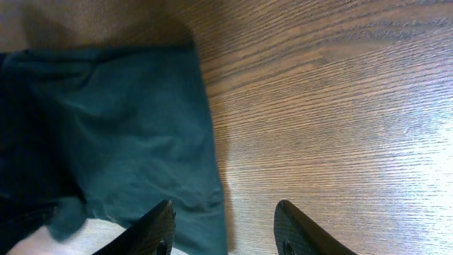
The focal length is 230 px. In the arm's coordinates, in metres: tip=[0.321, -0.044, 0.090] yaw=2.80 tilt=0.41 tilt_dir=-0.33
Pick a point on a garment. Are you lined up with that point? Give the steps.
Garment: at (118, 96)
Going straight down, the gripper lands at: (276, 121)
Gap right in the picture ~ -0.151 m
Gap up in the picture ~ 0.005 m
Picture right, in the arm's axes = (cos(yaw), sin(yaw)) = (cos(2.80), sin(2.80)) = (-0.942, 0.335)
Picture up, in the arm's axes = (-sin(yaw), cos(yaw)) = (-0.335, -0.942)
Move = gap right * picture right + gap up * picture up = -0.151 * (-0.942, 0.335) + 0.005 * (-0.335, -0.942) = (0.141, -0.055) m
Target = tip + move = (0.321, -0.044) + (0.141, -0.055) = (0.462, -0.099) m
Distance to move = sqrt(0.141**2 + (-0.055)**2) = 0.151 m
Lined up (within 0.02 m)? 0.151 >= 0.02, so no
